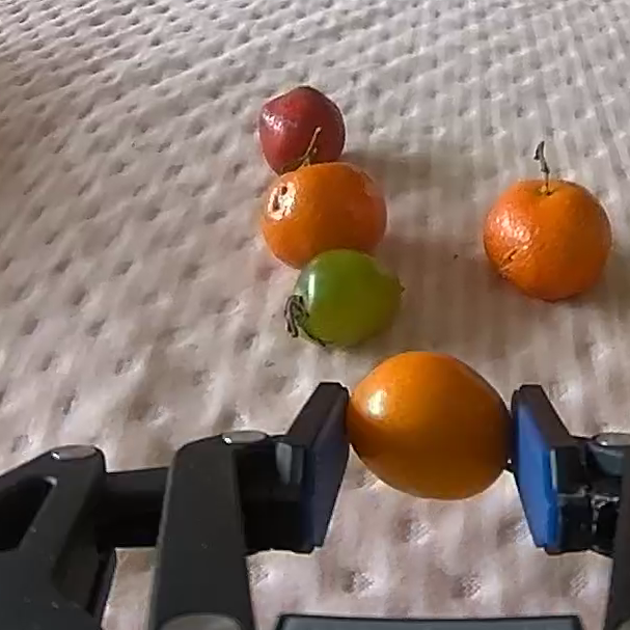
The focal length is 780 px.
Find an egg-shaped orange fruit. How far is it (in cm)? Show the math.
Pixel: (426, 436)
Endpoints: (422, 497), (437, 353)
Apparent span = sqrt((437 - 422)^2 + (497 - 353)^2) = 145 px
True span ≈ 2.8 cm
Distance from the camera = focal length * true span / apparent span = 780 * 2.8 / 145 = 15.1 cm
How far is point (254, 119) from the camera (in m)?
0.328
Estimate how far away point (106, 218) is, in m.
0.274
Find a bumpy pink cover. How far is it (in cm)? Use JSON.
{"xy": [69, 216], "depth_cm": 27.4}
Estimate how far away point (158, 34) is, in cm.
40.2
